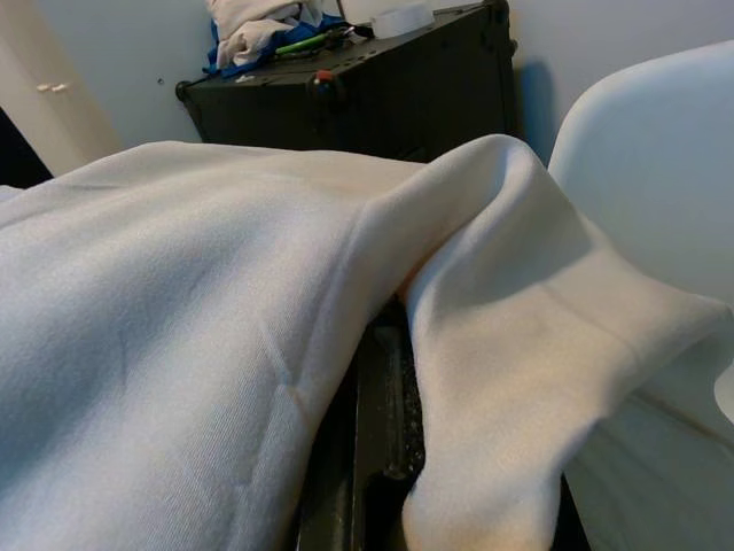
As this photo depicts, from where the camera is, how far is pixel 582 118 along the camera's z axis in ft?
1.229

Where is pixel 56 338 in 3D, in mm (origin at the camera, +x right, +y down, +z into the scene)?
(-45, 11, 68)

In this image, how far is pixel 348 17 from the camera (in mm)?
896

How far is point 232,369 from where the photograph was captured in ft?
0.209

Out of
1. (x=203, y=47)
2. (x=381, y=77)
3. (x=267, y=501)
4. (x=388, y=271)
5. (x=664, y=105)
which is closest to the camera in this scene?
(x=267, y=501)

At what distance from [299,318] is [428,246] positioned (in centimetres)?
3.6

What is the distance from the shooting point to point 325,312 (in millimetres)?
70

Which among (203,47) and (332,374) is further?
(203,47)

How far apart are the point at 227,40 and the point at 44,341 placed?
802mm

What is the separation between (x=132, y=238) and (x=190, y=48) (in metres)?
0.904

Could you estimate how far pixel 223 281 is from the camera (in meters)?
0.075

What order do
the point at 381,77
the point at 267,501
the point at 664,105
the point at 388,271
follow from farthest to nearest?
1. the point at 381,77
2. the point at 664,105
3. the point at 388,271
4. the point at 267,501

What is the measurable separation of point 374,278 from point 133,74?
0.920m

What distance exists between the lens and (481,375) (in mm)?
70

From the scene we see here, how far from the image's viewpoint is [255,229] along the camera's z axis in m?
0.082

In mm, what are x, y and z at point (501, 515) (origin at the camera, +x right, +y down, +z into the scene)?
(17, 30, 54)

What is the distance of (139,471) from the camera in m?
0.059

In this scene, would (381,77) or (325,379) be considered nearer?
(325,379)

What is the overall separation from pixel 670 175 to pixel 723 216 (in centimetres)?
5.3

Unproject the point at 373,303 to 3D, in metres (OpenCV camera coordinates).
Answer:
(0.002, 0.006, 0.080)

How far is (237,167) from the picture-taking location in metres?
0.128

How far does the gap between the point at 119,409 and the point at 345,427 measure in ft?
0.106

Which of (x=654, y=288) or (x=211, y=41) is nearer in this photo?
(x=654, y=288)
